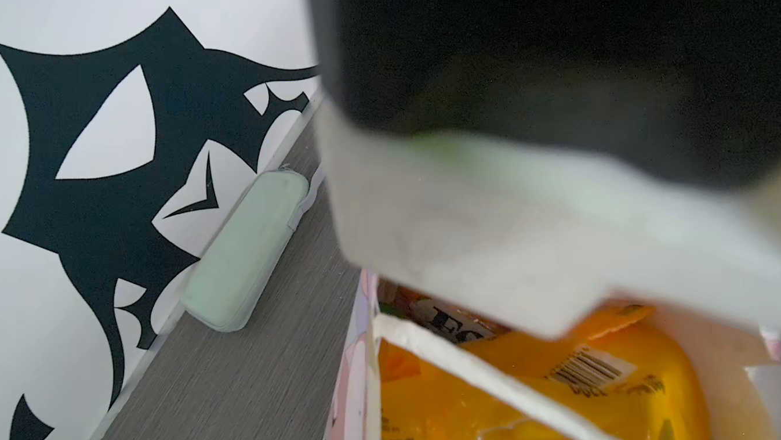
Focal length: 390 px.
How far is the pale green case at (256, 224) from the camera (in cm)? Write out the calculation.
True size ≈ 17.2 cm
Endpoints: (206, 324), (284, 169)
Size in pixels = sqrt((284 - 206)^2 + (324 - 169)^2) = 174 px
Depth = focal length * true size / size in pixels = 390 * 17.2 / 174 = 38.6 cm
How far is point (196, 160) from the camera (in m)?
0.433
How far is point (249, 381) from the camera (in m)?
0.395
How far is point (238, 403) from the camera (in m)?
0.391
